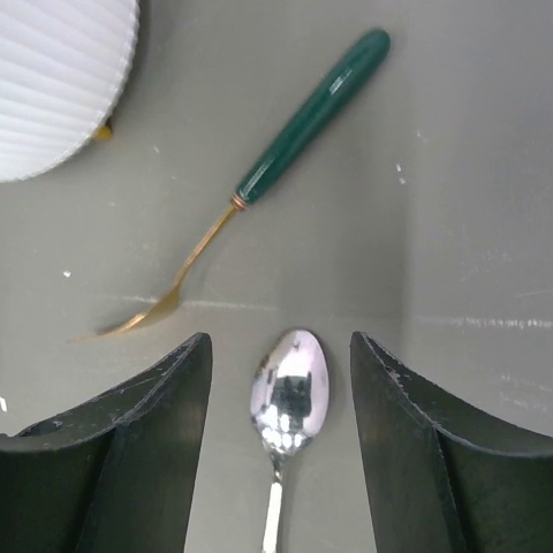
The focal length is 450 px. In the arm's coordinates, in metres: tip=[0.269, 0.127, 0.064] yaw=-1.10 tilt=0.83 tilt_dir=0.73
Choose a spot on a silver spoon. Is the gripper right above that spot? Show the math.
Silver spoon: pixel (289, 394)
Where the gripper would land: (313, 317)
Gap right in the image ≈ -0.009 m
Gap up in the image ≈ -0.033 m
Image right, in the arm's axes = (cos(yaw), sin(yaw)) = (cos(-1.10), sin(-1.10)) = (0.454, -0.891)
Image up, in the arm's axes = (-sin(yaw), cos(yaw)) = (0.891, 0.454)
Move = gap right · image right + gap up · image up = -0.009 · (0.454, -0.891) + (-0.033) · (0.891, 0.454) = (-0.033, -0.007) m
Target = tip + move = (0.269, 0.127) + (-0.033, -0.007) = (0.236, 0.120) m
Length of the move = √((-0.033)² + (-0.007)²) = 0.034 m
Lined up (within 0.02 m)? 0.034 ≥ 0.02, so no
